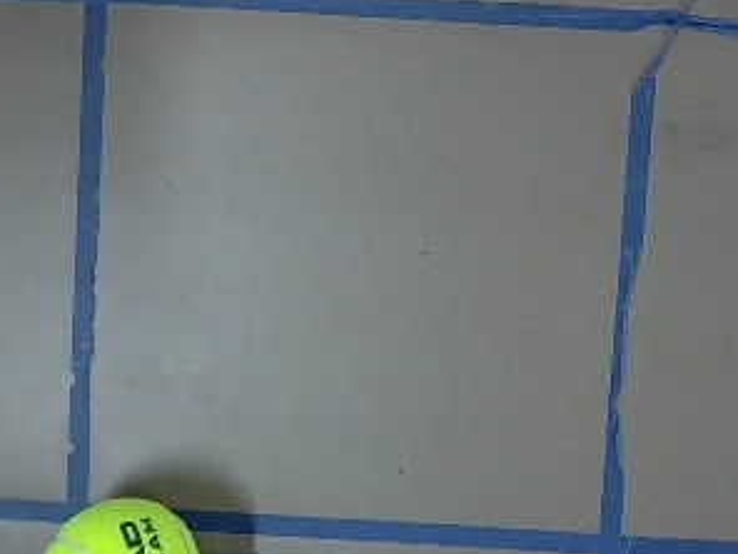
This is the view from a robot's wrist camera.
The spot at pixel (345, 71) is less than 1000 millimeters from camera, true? yes
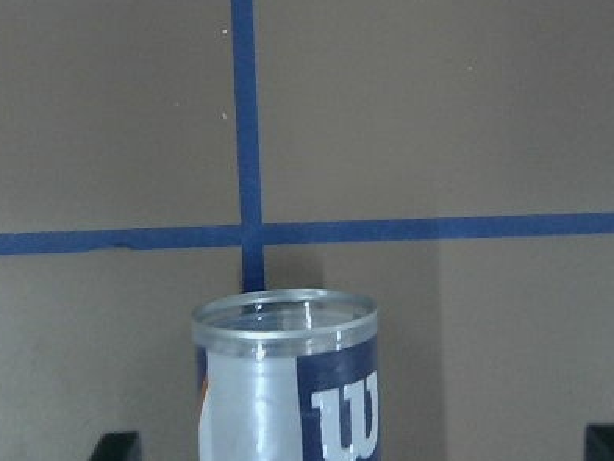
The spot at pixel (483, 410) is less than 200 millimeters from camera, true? no
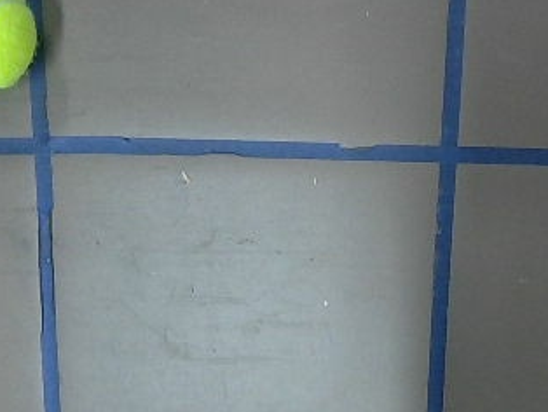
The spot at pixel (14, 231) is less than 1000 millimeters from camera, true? yes
